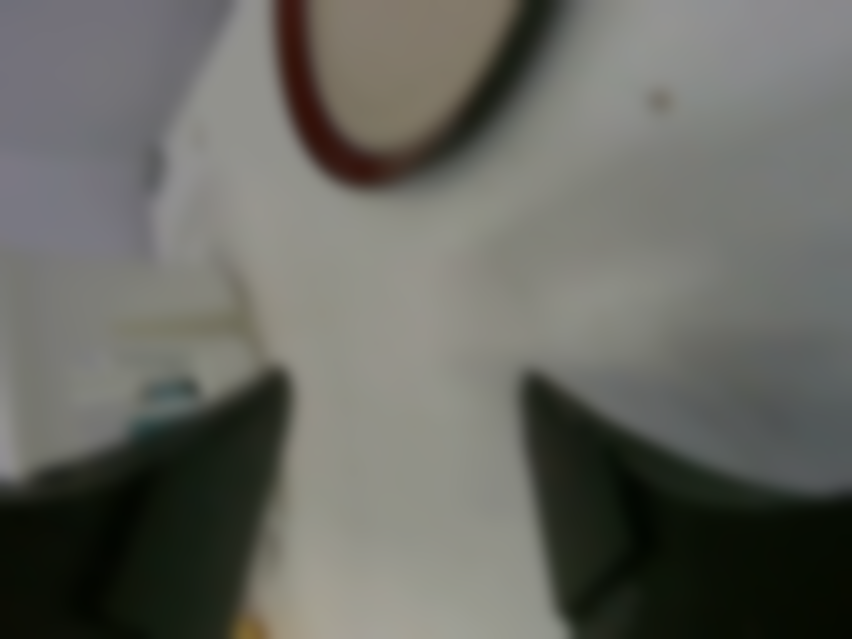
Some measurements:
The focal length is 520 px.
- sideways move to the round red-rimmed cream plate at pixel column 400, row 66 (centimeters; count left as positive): 0.7
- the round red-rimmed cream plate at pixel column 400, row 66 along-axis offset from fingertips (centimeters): 16.0
